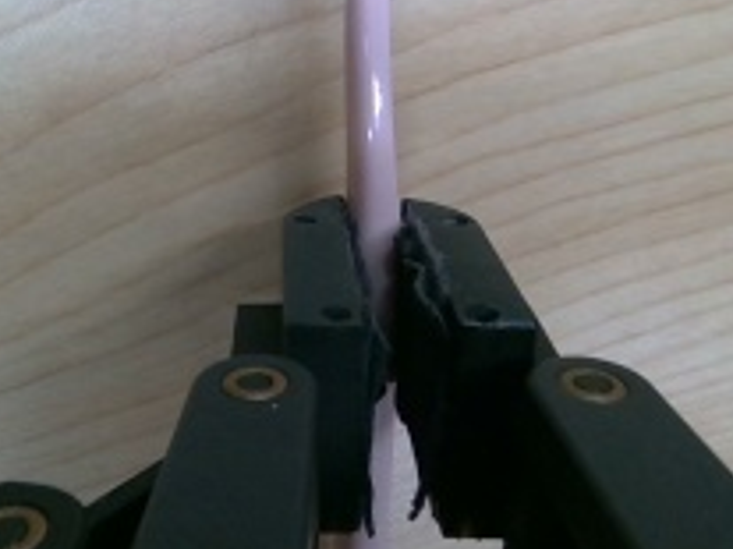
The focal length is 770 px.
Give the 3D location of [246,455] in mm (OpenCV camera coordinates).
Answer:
(-10, 15, 64)

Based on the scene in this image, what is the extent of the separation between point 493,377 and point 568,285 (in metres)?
0.06

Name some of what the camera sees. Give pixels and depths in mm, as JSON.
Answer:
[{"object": "pink handle", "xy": [370, 97], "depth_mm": 97}]

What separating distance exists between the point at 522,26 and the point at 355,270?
2.22 inches

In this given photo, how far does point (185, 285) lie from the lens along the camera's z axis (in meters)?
0.11

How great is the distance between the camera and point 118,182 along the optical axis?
0.11 metres

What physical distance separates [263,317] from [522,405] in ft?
0.10

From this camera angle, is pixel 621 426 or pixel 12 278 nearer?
pixel 621 426

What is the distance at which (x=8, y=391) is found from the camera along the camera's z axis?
0.11 meters

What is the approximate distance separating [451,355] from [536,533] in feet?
0.06

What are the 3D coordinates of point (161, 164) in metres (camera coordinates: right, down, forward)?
(-0.030, -0.016, 0.108)

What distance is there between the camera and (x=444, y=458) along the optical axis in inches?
3.24

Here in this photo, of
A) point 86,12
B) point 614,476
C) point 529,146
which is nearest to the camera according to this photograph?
point 614,476

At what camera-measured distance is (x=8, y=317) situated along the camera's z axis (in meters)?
0.11

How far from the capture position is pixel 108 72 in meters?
0.10

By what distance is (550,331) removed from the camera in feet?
0.43

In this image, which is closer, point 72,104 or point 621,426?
point 621,426

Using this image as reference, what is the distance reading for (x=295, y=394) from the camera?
7.1 centimetres
